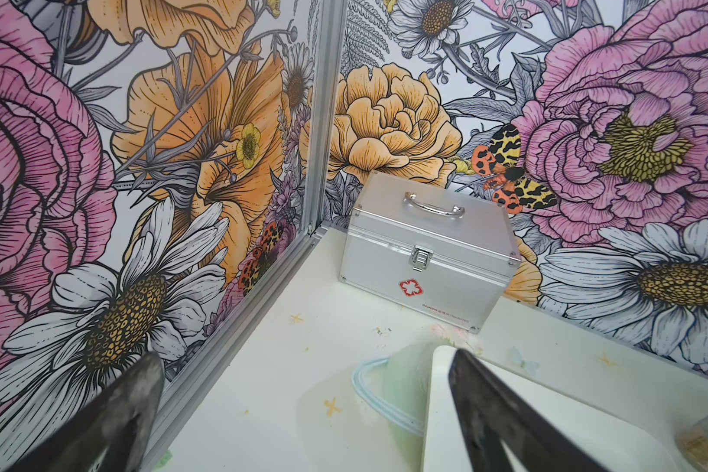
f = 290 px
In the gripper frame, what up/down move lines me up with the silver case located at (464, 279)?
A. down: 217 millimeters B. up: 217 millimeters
A. down: 217 millimeters
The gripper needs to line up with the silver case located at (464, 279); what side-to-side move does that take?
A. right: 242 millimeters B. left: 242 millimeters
A. right: 242 millimeters
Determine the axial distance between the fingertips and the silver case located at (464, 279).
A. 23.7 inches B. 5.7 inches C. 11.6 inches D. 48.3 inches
C. 11.6 inches
